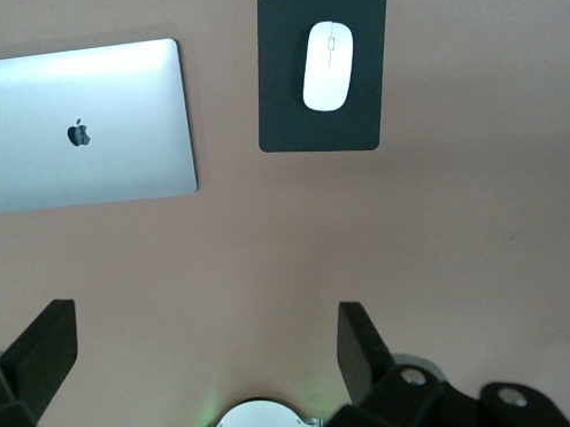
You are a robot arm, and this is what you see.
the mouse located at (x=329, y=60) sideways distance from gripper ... 127 millimeters right
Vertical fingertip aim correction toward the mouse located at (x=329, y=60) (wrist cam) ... Up
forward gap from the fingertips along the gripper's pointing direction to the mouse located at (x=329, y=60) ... 405 millimeters
